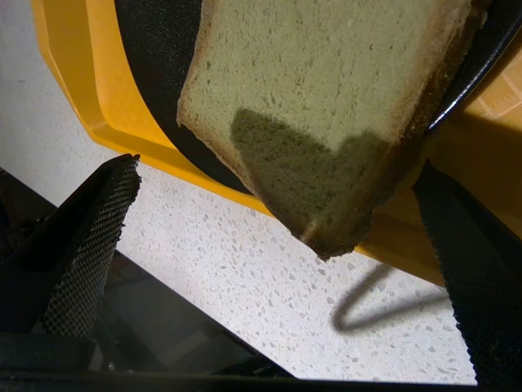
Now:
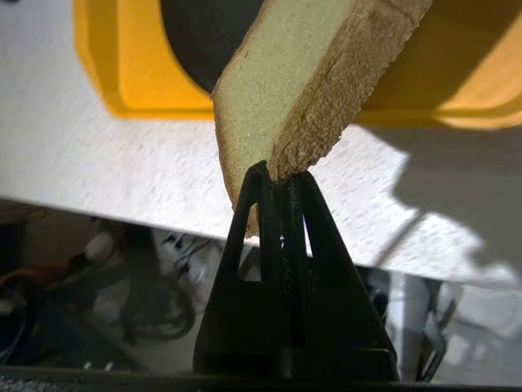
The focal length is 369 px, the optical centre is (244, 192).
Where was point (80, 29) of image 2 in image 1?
[38, 23]
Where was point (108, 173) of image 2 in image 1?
hidden
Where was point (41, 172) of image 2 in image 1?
[48, 174]
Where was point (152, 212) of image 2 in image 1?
[145, 261]
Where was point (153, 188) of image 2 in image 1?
[143, 235]
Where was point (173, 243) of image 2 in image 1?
hidden
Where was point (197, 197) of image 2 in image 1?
[187, 266]
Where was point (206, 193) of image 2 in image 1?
[196, 266]
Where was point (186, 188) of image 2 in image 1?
[175, 250]
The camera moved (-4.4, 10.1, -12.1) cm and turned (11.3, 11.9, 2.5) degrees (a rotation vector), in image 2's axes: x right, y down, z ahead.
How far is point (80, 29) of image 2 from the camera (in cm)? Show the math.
In image 1: (38, 23)
Lens distortion: small
Without the rotation = (38, 23) rotated by (-11.3, -11.9, -2.5) degrees = (-64, 98)
Shift in x = -64 − 80 = -144 px
Pixels from centre = -64 − 244 = -308 px
Depth = (focal length × move right − pixels from centre × move ahead) / shift = (369 × (-4.4) − (-308) × (-12.1)) / (-144) = (-1623.6 − 3726.8) / (-144) = -5350.4 / (-144) = 37.2 cm
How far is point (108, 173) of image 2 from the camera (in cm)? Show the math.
In image 1: hidden, so can't triangulate
Depth ≈ 42.4 cm
